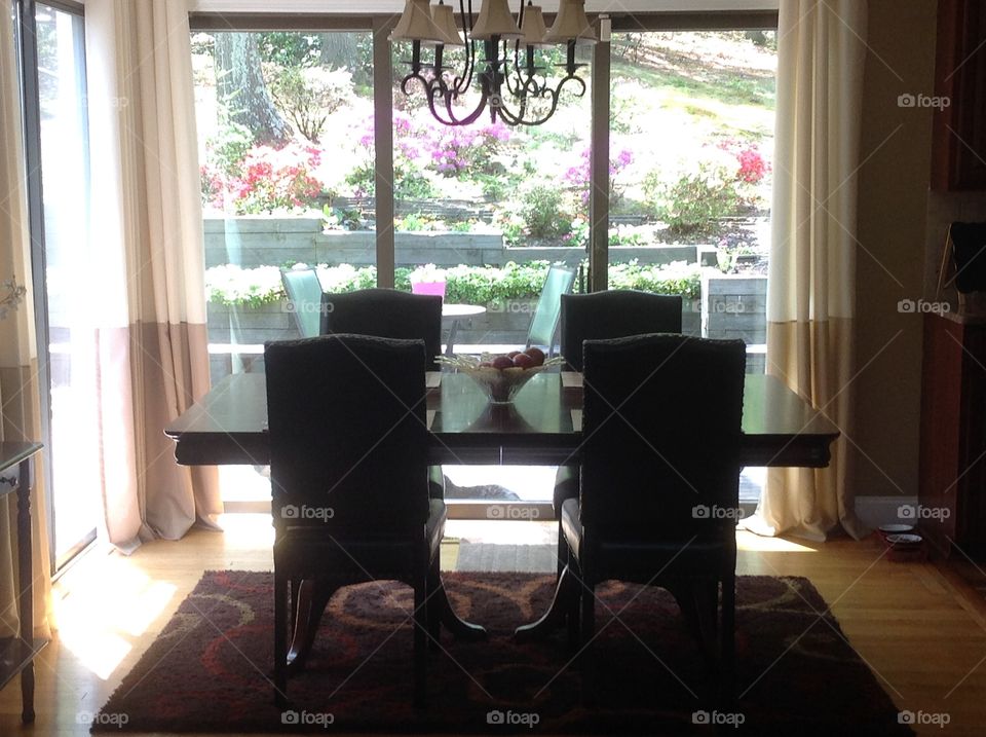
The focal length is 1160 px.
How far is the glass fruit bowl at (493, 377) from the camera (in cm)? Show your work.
Opposite edges: (440, 367), (564, 362)
True span ~ 38.9 cm
Span in the image = sqrt((564 - 440)**2 + (367 - 362)**2) = 124 px
Distance from the camera = focal length * true span / span in the image = 1160 * 38.9 / 124 = 363.9 cm
